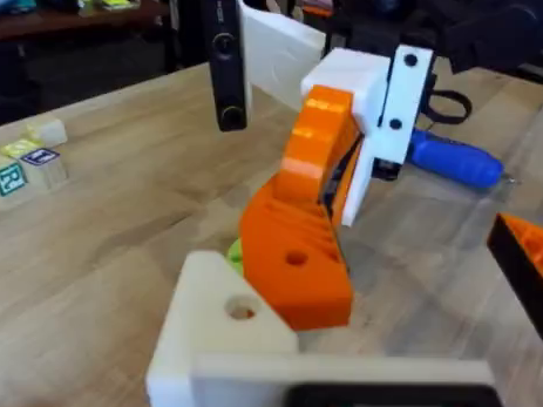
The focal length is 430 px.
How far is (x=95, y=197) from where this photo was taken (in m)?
0.47

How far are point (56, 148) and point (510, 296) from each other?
0.53 meters

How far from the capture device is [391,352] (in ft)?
1.07

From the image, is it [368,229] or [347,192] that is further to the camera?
[368,229]

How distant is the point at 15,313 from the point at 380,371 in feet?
1.14

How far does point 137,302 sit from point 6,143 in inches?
12.54

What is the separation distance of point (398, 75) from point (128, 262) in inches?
11.12

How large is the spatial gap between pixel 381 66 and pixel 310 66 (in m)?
0.08

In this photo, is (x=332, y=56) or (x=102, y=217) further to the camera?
(x=102, y=217)

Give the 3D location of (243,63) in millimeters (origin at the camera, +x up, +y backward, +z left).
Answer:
(113, -350, 22)

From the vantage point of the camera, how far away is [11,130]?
563mm

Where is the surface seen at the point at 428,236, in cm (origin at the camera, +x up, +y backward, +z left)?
(-3.4, -43.8, -16.4)

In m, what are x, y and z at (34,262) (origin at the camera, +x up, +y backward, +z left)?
(-0.052, -0.388, 0.208)

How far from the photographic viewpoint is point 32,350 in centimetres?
32.0

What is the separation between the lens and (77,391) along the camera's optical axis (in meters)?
0.30

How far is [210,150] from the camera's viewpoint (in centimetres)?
55.2

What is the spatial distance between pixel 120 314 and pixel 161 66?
8.913ft

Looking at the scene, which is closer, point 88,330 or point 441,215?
point 88,330

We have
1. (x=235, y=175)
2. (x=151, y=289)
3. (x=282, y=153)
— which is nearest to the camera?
(x=151, y=289)

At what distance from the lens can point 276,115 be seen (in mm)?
645

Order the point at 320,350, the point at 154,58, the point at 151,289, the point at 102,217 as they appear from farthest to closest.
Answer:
the point at 154,58
the point at 102,217
the point at 151,289
the point at 320,350

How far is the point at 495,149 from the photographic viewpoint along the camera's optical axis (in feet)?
1.95

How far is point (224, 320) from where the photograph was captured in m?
0.10
